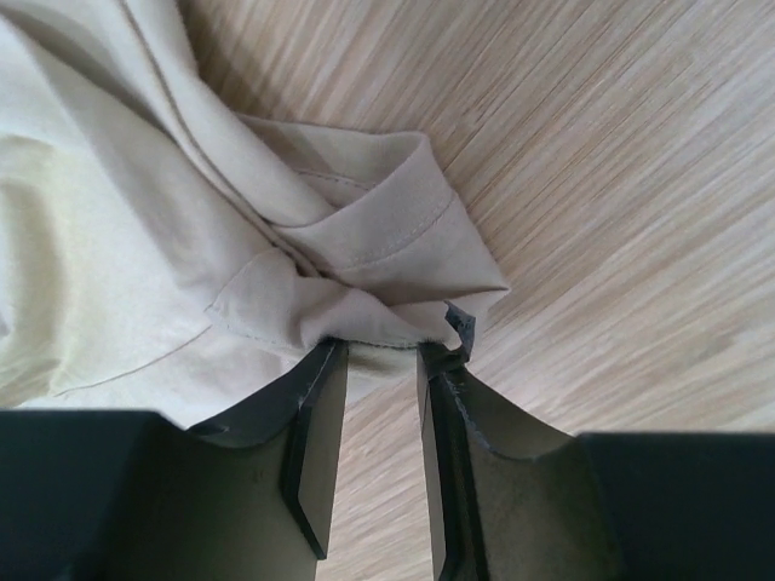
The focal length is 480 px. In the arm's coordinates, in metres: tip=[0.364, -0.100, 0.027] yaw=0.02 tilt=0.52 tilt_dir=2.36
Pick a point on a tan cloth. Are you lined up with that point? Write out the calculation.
Tan cloth: at (187, 242)
Spot straight below the gripper: (381, 345)
Error right in the picture ≈ -0.066 m
Error up in the picture ≈ 0.026 m
Picture right, in the arm's axes = (cos(yaw), sin(yaw)) = (cos(0.02), sin(0.02)) = (1.000, 0.020)
Picture up, in the arm's axes = (-sin(yaw), cos(yaw)) = (-0.020, 1.000)
Move = error right · picture right + error up · picture up = -0.066 · (1.000, 0.020) + 0.026 · (-0.020, 1.000) = (-0.067, 0.025) m
Goal = tip + move = (0.364, -0.100) + (-0.067, 0.025) = (0.297, -0.075) m
Length of the move = √((-0.067)² + 0.025²) = 0.072 m
Lined up (within 0.02 m)? 0.072 ≥ 0.02, so no
